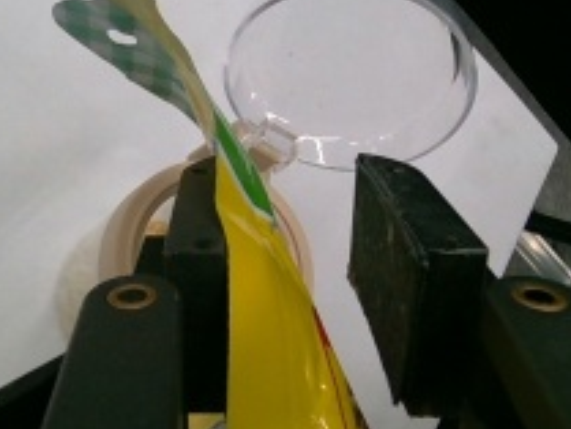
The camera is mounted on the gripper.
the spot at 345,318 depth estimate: 35 centimetres.
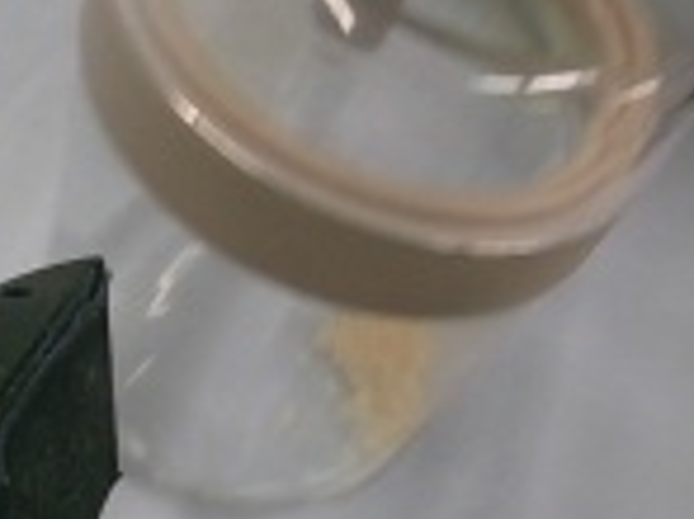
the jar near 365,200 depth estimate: 12 centimetres.
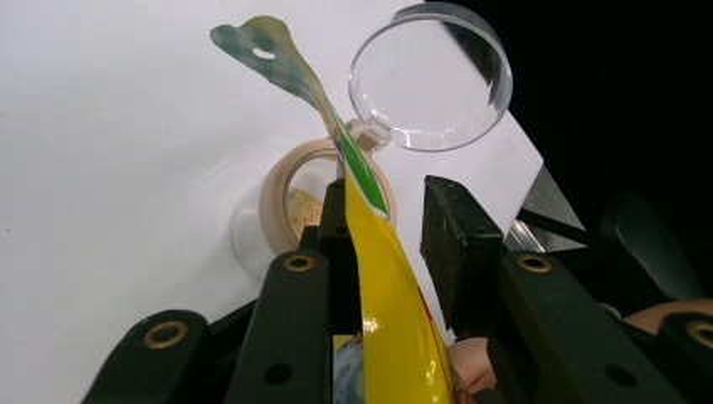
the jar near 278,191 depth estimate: 19 centimetres.
